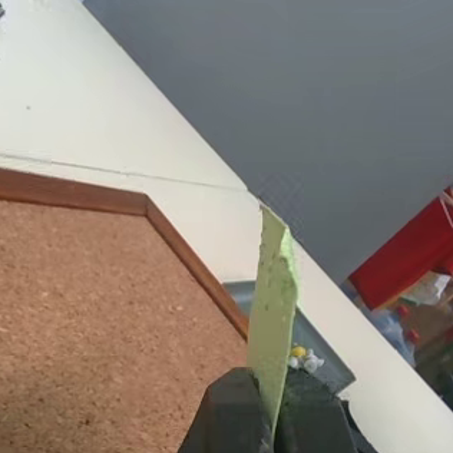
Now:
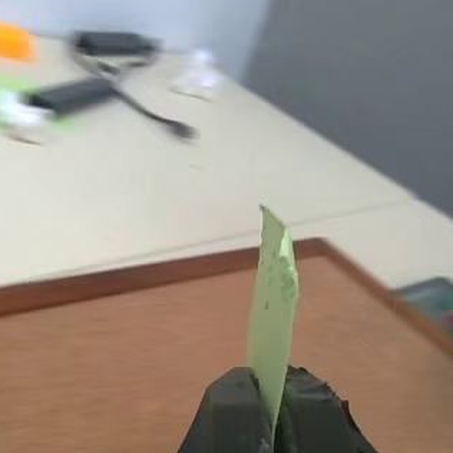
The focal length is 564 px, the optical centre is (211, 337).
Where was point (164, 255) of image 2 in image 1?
out of view
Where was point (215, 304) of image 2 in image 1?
out of view
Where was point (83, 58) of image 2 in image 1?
out of view
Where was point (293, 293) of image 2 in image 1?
moved
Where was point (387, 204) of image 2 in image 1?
[219, 184]
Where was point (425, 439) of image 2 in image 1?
out of view
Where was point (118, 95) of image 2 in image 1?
out of view
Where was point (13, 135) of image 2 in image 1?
out of view
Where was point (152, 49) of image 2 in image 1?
out of view
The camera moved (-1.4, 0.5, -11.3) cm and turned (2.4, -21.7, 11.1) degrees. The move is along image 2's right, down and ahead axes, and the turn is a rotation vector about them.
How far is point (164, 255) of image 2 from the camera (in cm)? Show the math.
Match in image 1: out of view, so can't triangulate
Depth by eye ≈ 36.4 cm
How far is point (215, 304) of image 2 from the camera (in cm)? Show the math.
Match in image 1: out of view, so can't triangulate
Depth by eye ≈ 31.9 cm
